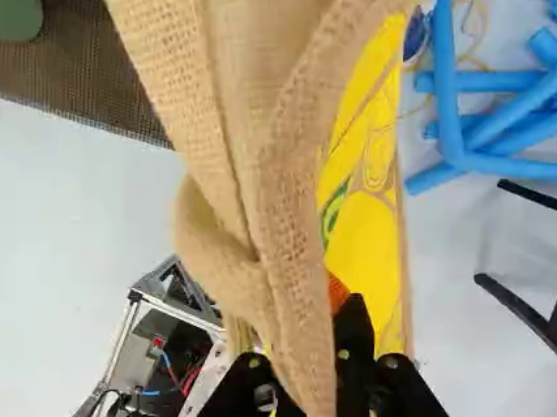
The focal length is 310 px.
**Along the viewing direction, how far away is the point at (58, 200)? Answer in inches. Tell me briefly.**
The z-distance from the camera to the point at (58, 200) is 48.1 inches.

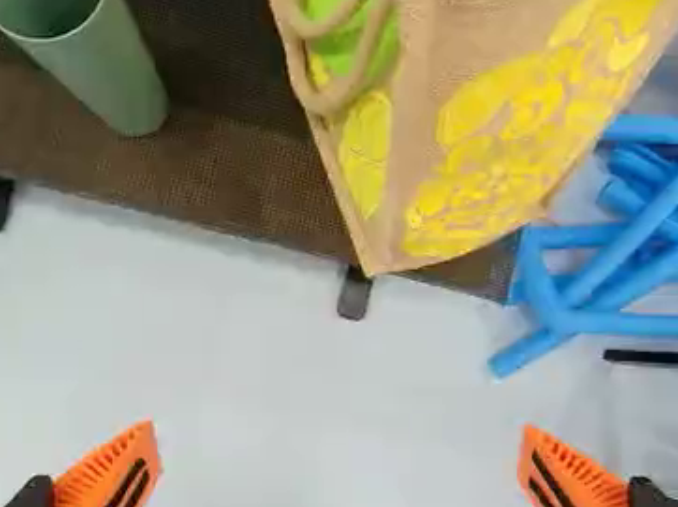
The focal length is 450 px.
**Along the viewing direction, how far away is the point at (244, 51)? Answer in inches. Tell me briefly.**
The z-distance from the camera to the point at (244, 51) is 20.8 inches.

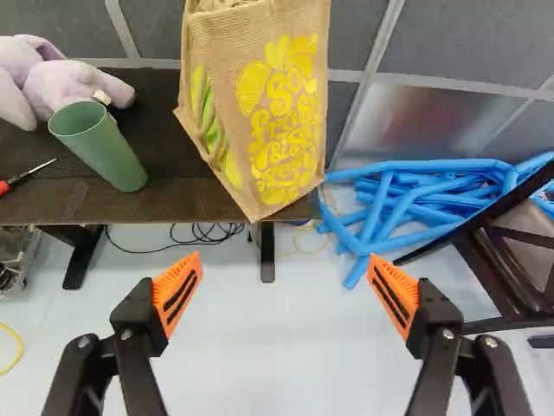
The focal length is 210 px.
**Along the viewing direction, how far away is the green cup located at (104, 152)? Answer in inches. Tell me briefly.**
The z-distance from the camera to the green cup located at (104, 152) is 14.0 inches.

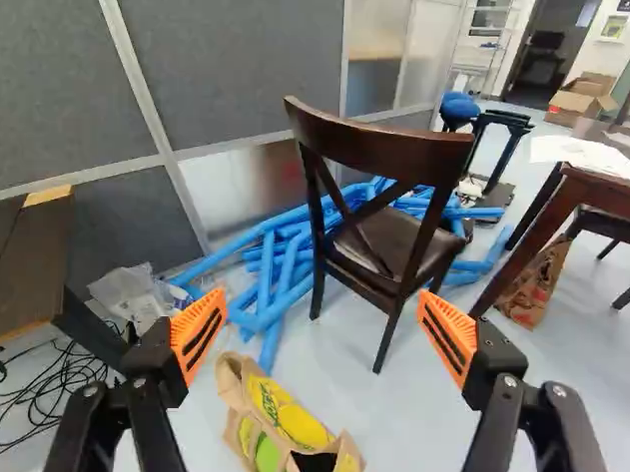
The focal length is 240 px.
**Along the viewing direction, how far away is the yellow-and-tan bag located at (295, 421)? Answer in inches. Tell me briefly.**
The z-distance from the camera to the yellow-and-tan bag located at (295, 421) is 27.5 inches.

